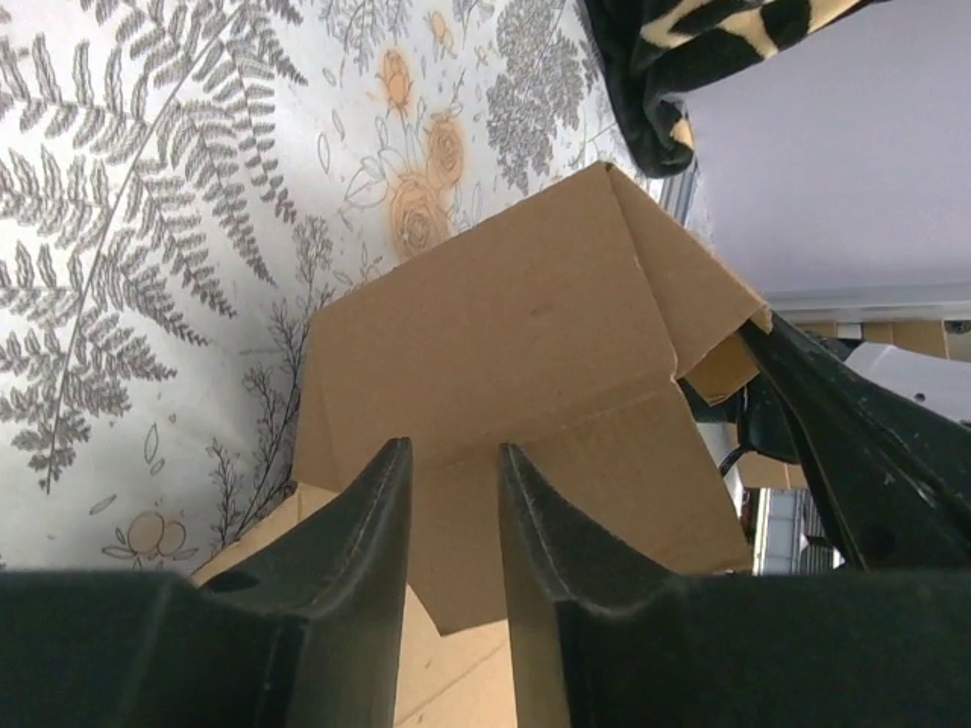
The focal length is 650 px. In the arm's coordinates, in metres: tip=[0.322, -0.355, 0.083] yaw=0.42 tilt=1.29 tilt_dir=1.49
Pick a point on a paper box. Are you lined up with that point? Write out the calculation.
Paper box: at (504, 349)
Spot straight below the gripper: (448, 452)
Offset right in the image ≈ 0.007 m
Offset up in the image ≈ 0.024 m
Image right, in the arm's axes = (cos(yaw), sin(yaw)) = (cos(0.42), sin(0.42)) = (0.913, 0.408)
Image up, in the arm's axes = (-sin(yaw), cos(yaw)) = (-0.408, 0.913)
Move = offset right * image right + offset up * image up = 0.007 * (0.913, 0.408) + 0.024 * (-0.408, 0.913) = (-0.003, 0.025) m
New position = tip + move = (0.322, -0.355) + (-0.003, 0.025) = (0.319, -0.330) m
Distance to move = sqrt((-0.003)^2 + 0.025^2) = 0.025 m
Lined up (within 0.02 m)? 0.025 >= 0.02, so no
